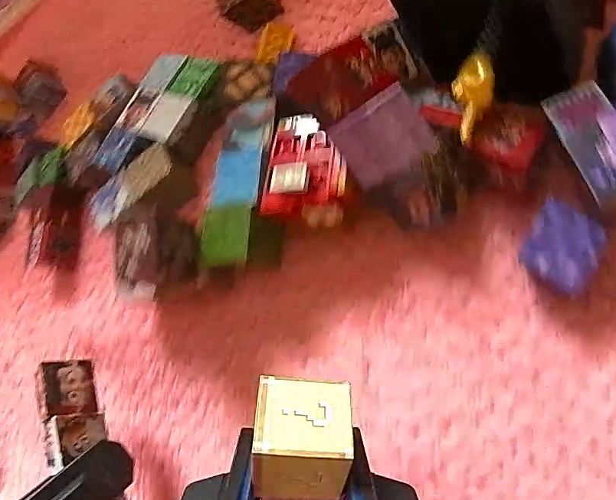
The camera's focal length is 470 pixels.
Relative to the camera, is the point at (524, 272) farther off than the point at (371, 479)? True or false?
True.
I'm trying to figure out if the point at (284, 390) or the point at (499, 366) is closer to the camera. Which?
point at (284, 390)
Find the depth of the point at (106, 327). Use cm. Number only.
19.5
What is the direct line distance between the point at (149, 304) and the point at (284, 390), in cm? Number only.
10.6
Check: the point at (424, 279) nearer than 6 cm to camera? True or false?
False.
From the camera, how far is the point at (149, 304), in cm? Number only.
18.7
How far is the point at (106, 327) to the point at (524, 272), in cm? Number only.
16.9
